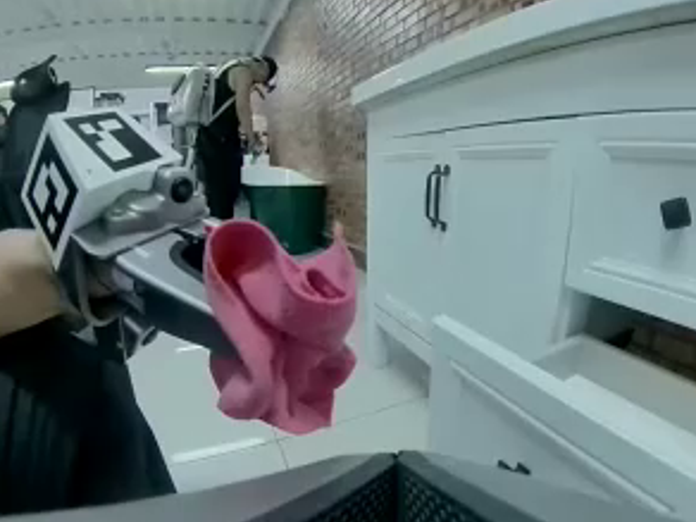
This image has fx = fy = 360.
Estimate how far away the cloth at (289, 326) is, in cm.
17.0
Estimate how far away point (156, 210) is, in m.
0.196
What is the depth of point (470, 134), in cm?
57.7
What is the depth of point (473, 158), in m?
0.582
